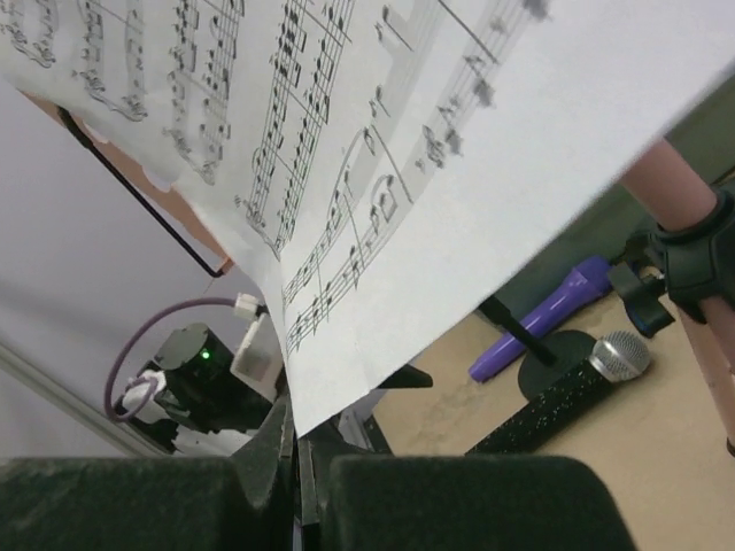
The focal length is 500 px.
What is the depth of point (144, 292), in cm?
85.0
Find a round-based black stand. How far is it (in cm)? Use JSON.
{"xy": [567, 343], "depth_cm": 61.0}
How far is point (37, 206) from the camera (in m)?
0.79
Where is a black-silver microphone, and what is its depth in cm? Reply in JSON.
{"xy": [618, 362], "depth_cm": 50.6}
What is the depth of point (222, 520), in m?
0.04
